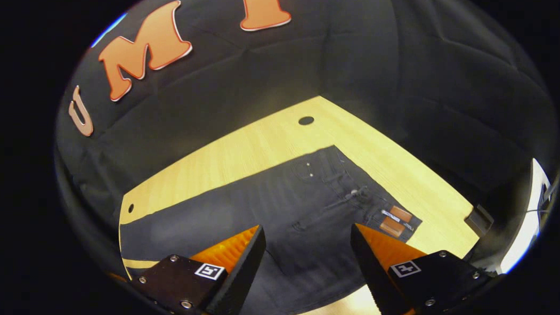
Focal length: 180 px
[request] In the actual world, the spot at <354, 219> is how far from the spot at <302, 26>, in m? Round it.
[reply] 0.63 m
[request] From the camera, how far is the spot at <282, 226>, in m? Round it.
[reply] 0.30 m
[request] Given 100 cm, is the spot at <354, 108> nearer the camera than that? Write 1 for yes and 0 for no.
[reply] 1
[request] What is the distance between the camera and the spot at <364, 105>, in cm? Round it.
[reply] 72 cm
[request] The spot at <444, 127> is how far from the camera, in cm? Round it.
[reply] 50 cm
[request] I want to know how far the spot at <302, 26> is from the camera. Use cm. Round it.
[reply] 40 cm
